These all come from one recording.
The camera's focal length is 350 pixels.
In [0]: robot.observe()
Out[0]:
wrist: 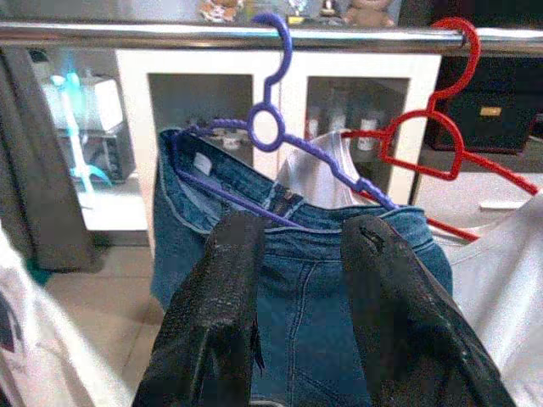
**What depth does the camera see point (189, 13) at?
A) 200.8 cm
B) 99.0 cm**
B) 99.0 cm

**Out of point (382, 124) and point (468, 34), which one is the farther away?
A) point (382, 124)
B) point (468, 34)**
A) point (382, 124)

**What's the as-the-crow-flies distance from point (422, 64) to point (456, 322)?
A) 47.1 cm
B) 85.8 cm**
B) 85.8 cm

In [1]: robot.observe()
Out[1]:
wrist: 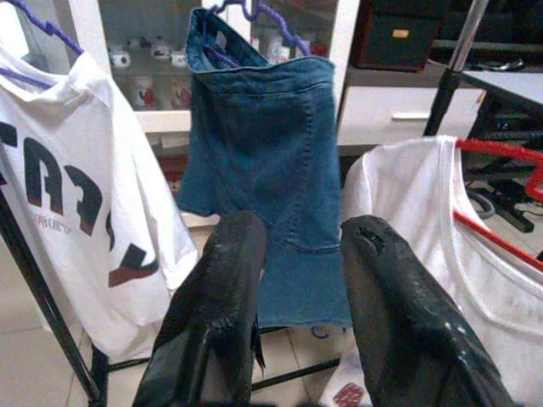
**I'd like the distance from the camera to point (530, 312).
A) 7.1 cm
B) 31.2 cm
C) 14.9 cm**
B) 31.2 cm

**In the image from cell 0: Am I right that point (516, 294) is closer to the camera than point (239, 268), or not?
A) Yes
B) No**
B) No

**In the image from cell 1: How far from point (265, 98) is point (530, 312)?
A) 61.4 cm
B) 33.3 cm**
B) 33.3 cm

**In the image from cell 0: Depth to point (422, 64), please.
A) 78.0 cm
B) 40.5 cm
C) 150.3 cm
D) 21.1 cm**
A) 78.0 cm

